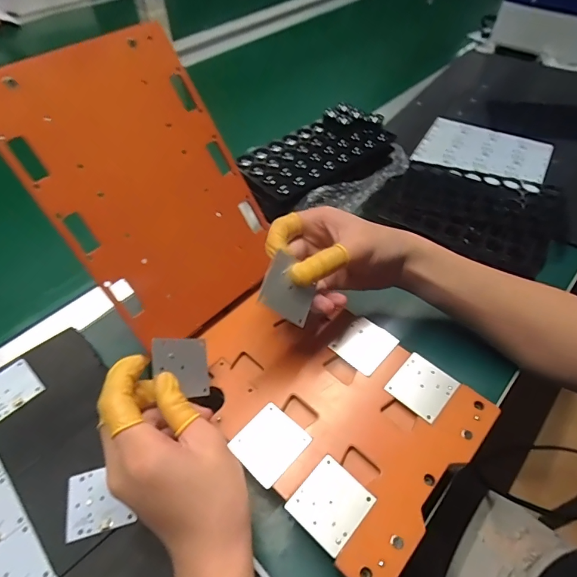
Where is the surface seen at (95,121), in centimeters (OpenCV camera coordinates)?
(-14.8, -12.7, 30.5)

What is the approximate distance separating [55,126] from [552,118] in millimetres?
713

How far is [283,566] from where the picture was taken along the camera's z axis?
28.0 cm

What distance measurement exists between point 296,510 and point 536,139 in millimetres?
616

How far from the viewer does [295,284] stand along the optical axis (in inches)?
12.03

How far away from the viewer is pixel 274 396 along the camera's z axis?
0.33 metres

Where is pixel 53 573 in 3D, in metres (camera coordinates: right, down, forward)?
(-0.157, 0.190, 0.266)

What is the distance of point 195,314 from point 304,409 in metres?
0.13

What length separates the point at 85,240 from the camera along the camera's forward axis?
301mm

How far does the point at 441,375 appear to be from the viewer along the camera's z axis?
1.102 feet

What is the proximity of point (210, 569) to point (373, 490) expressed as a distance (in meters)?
0.12

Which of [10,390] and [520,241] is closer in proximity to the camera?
[10,390]

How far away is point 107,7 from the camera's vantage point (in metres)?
1.06

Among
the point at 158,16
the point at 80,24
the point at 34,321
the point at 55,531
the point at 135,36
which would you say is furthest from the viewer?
the point at 80,24

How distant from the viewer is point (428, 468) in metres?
0.29

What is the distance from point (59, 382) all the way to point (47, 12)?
1.06 m

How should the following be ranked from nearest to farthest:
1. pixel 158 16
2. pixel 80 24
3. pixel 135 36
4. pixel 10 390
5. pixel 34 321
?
pixel 135 36 → pixel 10 390 → pixel 34 321 → pixel 158 16 → pixel 80 24

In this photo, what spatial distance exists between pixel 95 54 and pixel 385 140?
0.34 meters

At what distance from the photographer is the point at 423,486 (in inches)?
11.19

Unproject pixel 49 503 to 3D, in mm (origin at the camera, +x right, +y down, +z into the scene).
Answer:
(-175, 158, 293)

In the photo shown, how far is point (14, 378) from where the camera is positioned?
356 millimetres

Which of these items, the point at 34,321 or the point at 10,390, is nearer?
the point at 10,390

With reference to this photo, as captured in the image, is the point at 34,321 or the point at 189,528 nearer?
the point at 189,528
